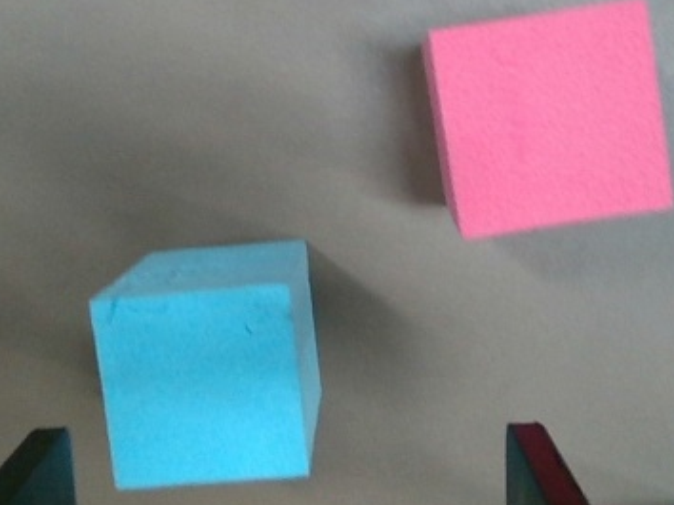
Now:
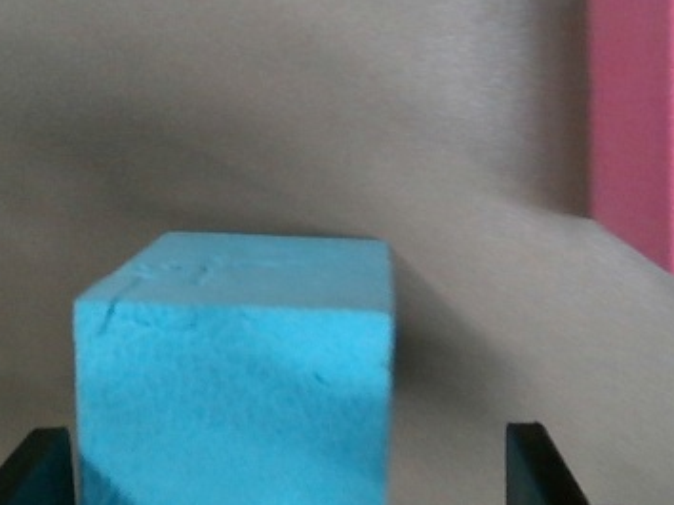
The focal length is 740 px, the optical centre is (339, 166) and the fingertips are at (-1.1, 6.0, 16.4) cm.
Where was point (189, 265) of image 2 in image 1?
[164, 272]
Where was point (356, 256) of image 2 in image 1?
[280, 251]
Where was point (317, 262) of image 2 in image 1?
[251, 259]
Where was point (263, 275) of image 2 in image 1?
[214, 272]
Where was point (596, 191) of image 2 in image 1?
[442, 186]
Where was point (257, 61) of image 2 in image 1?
[201, 118]
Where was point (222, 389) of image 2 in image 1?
[190, 346]
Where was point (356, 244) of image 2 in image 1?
[282, 244]
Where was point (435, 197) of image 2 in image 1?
[334, 203]
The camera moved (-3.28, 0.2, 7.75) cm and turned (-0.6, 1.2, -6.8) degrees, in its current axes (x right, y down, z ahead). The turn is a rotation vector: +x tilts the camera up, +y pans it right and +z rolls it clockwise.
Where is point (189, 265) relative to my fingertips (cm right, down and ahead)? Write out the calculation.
Match in image 1: (164, 272)
Lens distortion: small
With the camera's turn undone = (164, 272) rotated by (0.6, -1.2, 6.8) degrees = (137, 242)
Disparity in x = 137 - 189 = -52 px
Pixels from centre = 137 - 339 = -202 px
Depth = (focal length * move right - pixels from centre * move ahead) / disparity = (740 * (-3.28) - (-202) * 7.75) / (-52) = (-2427.2 - (-1565.5)) / (-52) = -861.7 / (-52) = 16.6 cm
Right of the camera = (x - centre x) * depth / focal length = (189 - 339) * 16.6 / 740 = -3.4 cm
Down from the camera = (y - centre y) * depth / focal length = (265 - 166) * 16.6 / 740 = 2.2 cm
From the fingertips = (right, down, depth) - fingertips = (-3.4, 2.2, 16.6) - (-1.1, 6.0, 16.4) = (-2.3, -3.8, 0.2) cm
Would closing now pinch that exact spot? no
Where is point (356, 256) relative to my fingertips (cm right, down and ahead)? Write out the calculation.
Match in image 1: (280, 251)
Lens distortion: small
With the camera's turn undone = (280, 251) rotated by (0.6, -1.2, 6.8) degrees = (255, 235)
Disparity in x = 255 - 356 = -101 px
Pixels from centre = 255 - 339 = -84 px
Depth = (focal length * move right - pixels from centre * move ahead) / disparity = (740 * (-3.28) - (-84) * 7.75) / (-101) = (-2427.2 - (-651)) / (-101) = -1776.2 / (-101) = 17.6 cm
Right of the camera = (x - centre x) * depth / focal length = (356 - 339) * 17.6 / 740 = 0.4 cm
Down from the camera = (y - centre y) * depth / focal length = (256 - 166) * 17.6 / 740 = 2.1 cm
From the fingertips = (right, down, depth) - fingertips = (0.4, 2.1, 17.6) - (-1.1, 6.0, 16.4) = (1.5, -3.9, 1.2) cm
Would closing now pinch that exact spot? no
